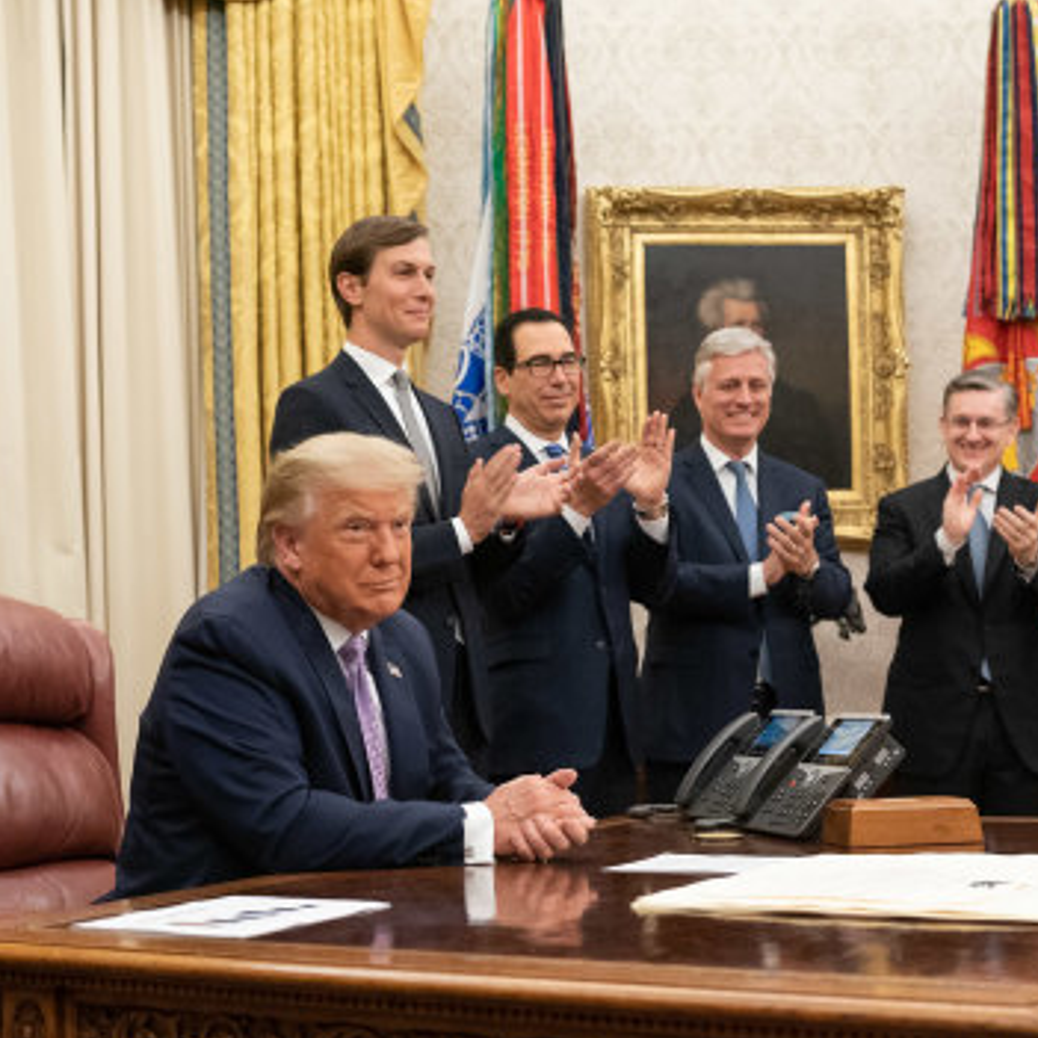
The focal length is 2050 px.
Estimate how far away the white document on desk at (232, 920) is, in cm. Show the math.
Endpoints: (74, 928), (388, 904)
Physical span: about 31.5 cm
Apparent span = sqrt((388 - 74)^2 + (928 - 904)^2) = 315 px
Depth = focal length * physical span / apparent span = 2050 * 31.5 / 315 = 205.0 cm
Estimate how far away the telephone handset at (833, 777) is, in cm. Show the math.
Endpoints: (887, 716), (781, 838)
Physical span: about 23.3 cm
Apparent span = sqrt((887 - 781)^2 + (838 - 716)^2) = 162 px
Depth = focal length * physical span / apparent span = 2050 * 23.3 / 162 = 294.8 cm
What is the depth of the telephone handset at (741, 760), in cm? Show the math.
Endpoints: (798, 710), (696, 825)
Physical span: about 23.3 cm
Apparent span = sqrt((798 - 696)^2 + (825 - 710)^2) = 154 px
Depth = focal length * physical span / apparent span = 2050 * 23.3 / 154 = 310.2 cm
